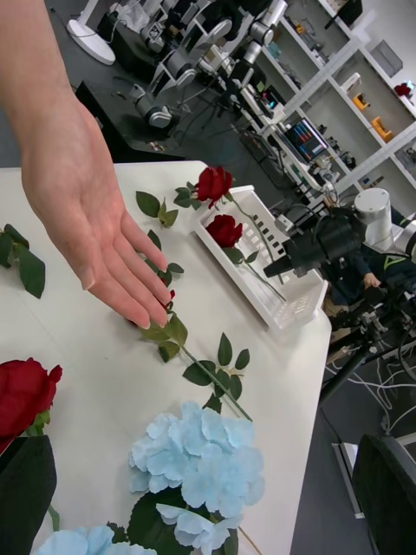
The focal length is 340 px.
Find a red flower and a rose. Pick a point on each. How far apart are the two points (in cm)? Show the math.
Red flower: pixel (224, 231), depth ≈ 81.9 cm
Rose: pixel (211, 184), depth ≈ 72.1 cm
Gap in the image plane ≈ 9.4 cm
Depth gap = 81.9 - 72.1 = 9.8 cm
Total distance = sqrt(gap in the image plane^2 + depth gap^2) = sqrt(9.4^2 + 9.8^2) = 13.6 cm
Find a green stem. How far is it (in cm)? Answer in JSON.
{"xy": [217, 382], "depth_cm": 58.0}
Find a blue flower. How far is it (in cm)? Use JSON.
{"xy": [188, 529], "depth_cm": 33.1}
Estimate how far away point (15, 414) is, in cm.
29.5
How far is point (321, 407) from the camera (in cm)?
236.7
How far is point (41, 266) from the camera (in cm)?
45.7
